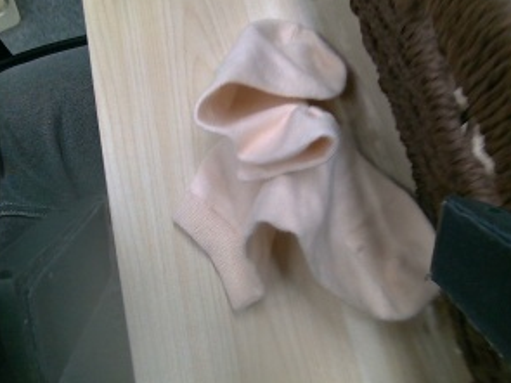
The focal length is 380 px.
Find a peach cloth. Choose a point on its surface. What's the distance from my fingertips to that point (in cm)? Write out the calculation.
Where the fingertips would meet: at (266, 210), depth ≈ 11.2 cm
Peach cloth: at (284, 179), depth ≈ 17.0 cm
Ahead = object depth - fingertip depth = 17.0 - 11.2 = 5.8 cm
Right of the fingertips ≈ 1.3 cm
Down from the fingertips ≈ -1.1 cm
Straight-line distance = sqrt(ahead^2 + right^2 + down^2) = sqrt(5.8^2 + 1.3^2 + (-1.1)^2) = 6.0 cm
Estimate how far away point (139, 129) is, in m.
0.228
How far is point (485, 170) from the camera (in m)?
0.123
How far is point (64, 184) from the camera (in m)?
0.333
